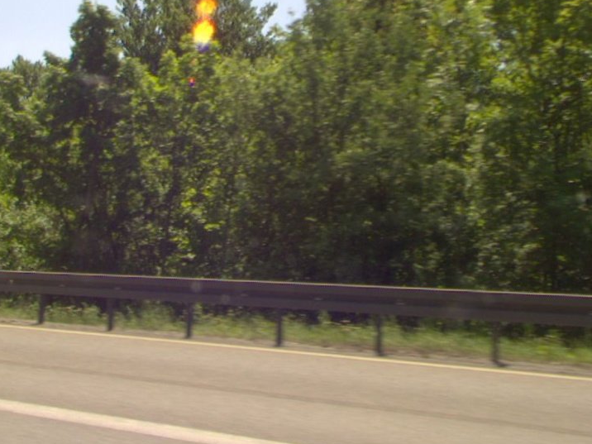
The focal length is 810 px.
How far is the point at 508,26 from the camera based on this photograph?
19573mm

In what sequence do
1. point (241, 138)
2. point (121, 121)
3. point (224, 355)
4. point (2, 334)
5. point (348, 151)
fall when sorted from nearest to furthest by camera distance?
point (224, 355)
point (2, 334)
point (348, 151)
point (241, 138)
point (121, 121)

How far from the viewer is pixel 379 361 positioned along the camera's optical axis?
8997mm

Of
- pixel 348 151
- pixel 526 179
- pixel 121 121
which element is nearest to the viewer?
pixel 348 151

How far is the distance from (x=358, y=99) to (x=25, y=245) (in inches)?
435

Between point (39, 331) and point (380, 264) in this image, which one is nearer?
point (39, 331)

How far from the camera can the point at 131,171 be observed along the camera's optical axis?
71.0ft

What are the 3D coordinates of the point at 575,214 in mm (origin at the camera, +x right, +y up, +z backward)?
(6006, 159, -19009)

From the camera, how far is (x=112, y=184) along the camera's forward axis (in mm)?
24316

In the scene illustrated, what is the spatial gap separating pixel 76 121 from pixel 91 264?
12.2 feet

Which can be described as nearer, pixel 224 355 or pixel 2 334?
pixel 224 355

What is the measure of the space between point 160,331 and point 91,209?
942 centimetres

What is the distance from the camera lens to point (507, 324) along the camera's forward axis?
907cm

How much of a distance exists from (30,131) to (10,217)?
645 centimetres

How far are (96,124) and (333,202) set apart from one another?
783 centimetres

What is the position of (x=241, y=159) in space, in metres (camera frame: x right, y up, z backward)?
(-1.30, 1.41, -18.90)

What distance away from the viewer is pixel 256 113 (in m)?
18.4

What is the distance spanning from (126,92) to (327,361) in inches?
512

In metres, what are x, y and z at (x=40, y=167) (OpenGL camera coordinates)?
(-6.69, 1.37, -20.52)

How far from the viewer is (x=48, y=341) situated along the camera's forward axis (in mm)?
10026

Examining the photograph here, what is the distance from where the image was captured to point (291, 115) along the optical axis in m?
17.1

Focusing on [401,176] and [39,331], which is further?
[401,176]

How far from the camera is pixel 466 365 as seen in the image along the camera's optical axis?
9.42m
